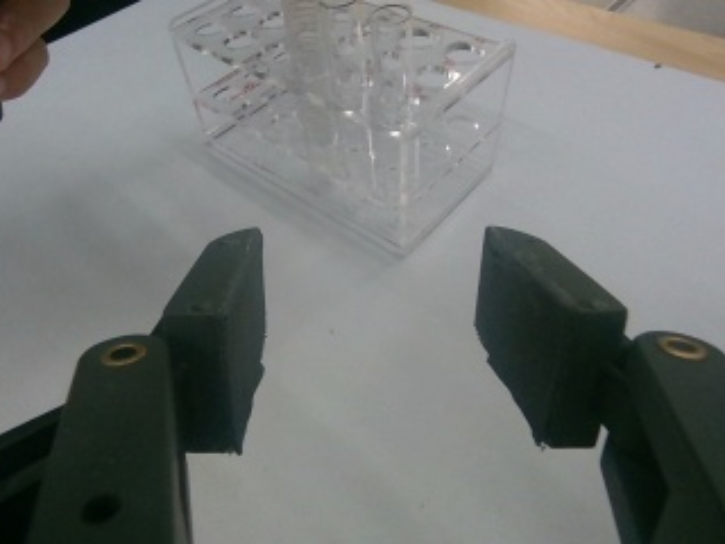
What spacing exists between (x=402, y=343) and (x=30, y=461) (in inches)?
6.28

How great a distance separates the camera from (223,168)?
0.941ft

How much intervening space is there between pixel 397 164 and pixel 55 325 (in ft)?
0.567

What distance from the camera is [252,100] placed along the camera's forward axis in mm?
249

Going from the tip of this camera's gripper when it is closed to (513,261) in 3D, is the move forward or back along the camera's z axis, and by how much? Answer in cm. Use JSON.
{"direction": "back", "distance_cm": 2.1}

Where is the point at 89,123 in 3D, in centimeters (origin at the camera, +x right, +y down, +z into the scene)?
(-18.4, -10.0, 32.2)

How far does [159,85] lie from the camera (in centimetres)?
34.8

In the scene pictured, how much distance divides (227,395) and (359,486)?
11.6 centimetres

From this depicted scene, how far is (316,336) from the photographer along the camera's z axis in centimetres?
21.5

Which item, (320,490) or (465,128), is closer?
(320,490)

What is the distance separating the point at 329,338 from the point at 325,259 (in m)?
0.045

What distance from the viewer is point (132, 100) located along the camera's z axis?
0.336m

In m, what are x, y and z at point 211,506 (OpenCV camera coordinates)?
(-0.054, 0.084, 0.172)

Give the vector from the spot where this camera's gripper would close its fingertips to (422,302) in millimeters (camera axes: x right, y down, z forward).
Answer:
(24, 7, 111)

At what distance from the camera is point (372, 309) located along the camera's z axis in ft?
0.730

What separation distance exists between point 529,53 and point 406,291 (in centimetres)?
22.4

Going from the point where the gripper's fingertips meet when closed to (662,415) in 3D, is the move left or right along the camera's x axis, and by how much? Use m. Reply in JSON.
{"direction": "right", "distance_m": 0.034}

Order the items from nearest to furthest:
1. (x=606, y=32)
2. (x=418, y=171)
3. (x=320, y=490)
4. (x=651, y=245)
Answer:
(x=320, y=490)
(x=418, y=171)
(x=651, y=245)
(x=606, y=32)

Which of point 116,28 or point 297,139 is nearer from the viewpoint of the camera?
point 297,139

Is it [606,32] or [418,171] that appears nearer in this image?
[418,171]

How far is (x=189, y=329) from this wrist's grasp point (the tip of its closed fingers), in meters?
0.049

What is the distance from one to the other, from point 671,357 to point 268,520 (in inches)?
5.71

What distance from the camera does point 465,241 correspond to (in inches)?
9.65

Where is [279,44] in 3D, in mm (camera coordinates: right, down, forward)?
(-39, -109, 232)

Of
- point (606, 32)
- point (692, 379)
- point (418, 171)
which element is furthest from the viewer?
point (606, 32)

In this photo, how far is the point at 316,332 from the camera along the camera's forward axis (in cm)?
21.6

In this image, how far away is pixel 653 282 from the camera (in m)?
0.226
